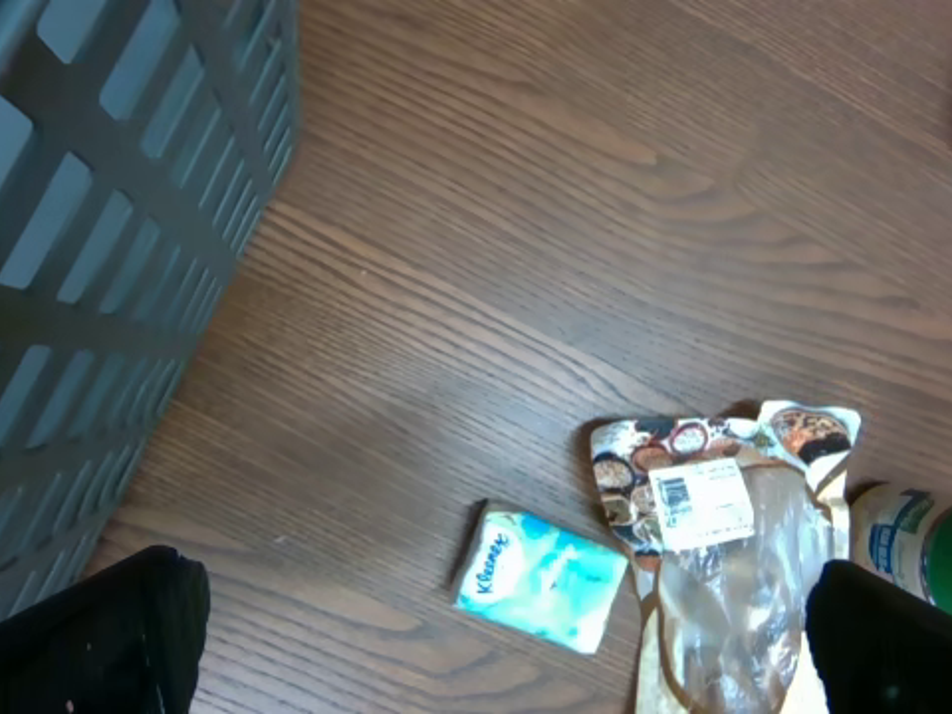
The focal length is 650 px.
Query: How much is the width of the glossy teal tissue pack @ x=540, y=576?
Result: Around 51 mm across.
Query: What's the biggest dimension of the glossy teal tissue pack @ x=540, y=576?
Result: Probably 74 mm.
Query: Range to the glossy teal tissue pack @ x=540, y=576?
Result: I'd estimate 310 mm.
